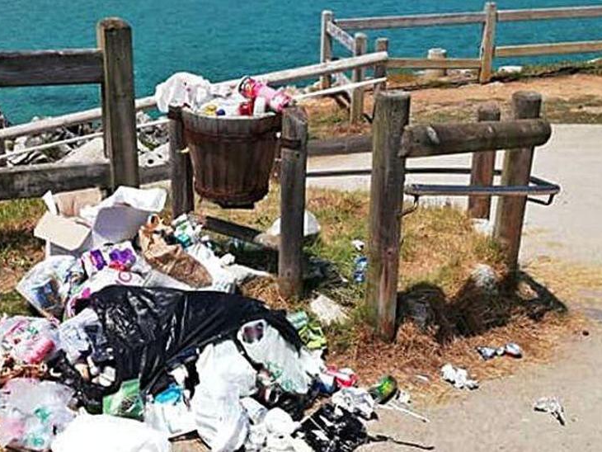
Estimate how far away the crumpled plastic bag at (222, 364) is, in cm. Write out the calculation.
Edges: (196, 371), (256, 371)
Real size ~ 26.1 cm
Size in pixels = 256 - 196 = 60 px
Focal length ~ 900 px
Depth = focal length * real size / size in pixels = 900 * 26.1 / 60 = 391.5 cm
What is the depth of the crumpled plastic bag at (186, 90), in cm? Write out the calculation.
Edges: (153, 97), (228, 89)
Real size ~ 40.1 cm
Size in pixels = sqrt((228 - 153)**2 + (97 - 89)**2) = 75 px
Depth = focal length * real size / size in pixels = 900 * 40.1 / 75 = 481.2 cm
